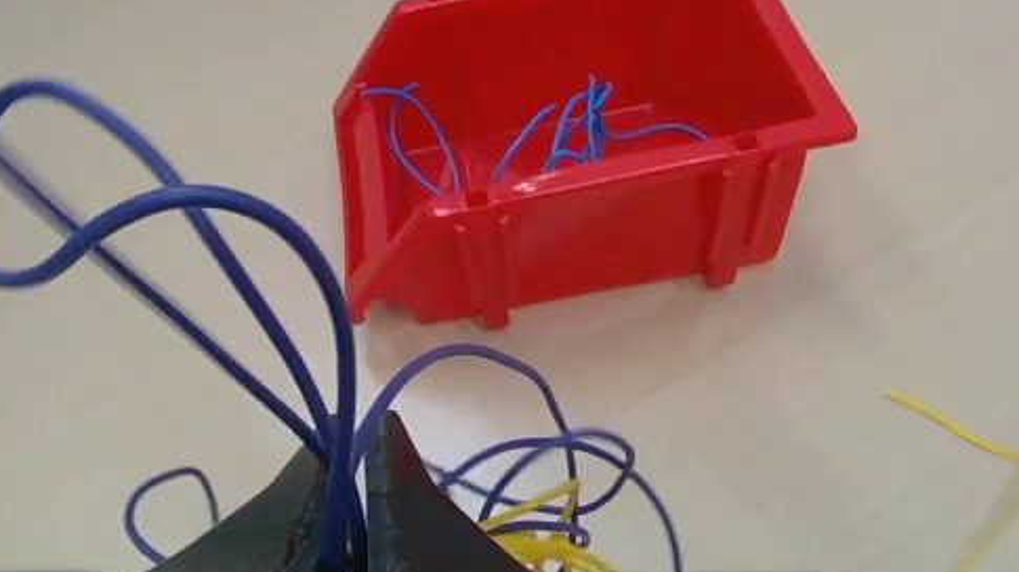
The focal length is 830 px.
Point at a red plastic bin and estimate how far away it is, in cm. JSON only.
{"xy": [677, 22], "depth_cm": 34.4}
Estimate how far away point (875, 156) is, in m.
0.348
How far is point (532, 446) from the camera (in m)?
0.307
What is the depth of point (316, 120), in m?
0.425
